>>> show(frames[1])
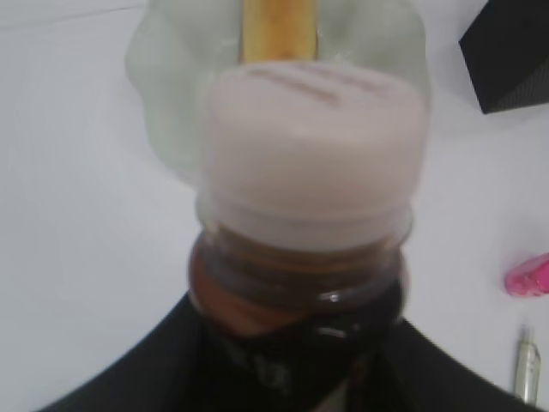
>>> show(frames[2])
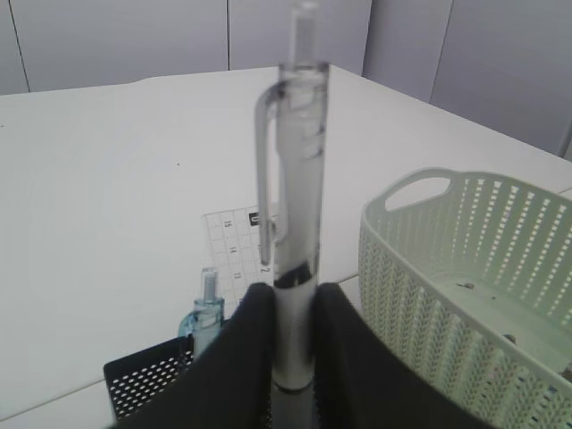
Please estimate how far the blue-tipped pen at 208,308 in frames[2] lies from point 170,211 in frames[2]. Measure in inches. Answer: About 11.3 inches, straight-line.
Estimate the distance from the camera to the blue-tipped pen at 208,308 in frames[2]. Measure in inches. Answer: 6.2 inches, roughly.
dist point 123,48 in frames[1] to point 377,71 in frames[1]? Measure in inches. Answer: Just about 8.4 inches.
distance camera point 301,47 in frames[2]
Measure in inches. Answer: I'd say 3.5 inches.
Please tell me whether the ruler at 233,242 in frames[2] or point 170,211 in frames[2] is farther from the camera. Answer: That's point 170,211 in frames[2].
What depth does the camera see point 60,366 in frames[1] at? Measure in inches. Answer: Point 60,366 in frames[1] sits about 11.6 inches away.
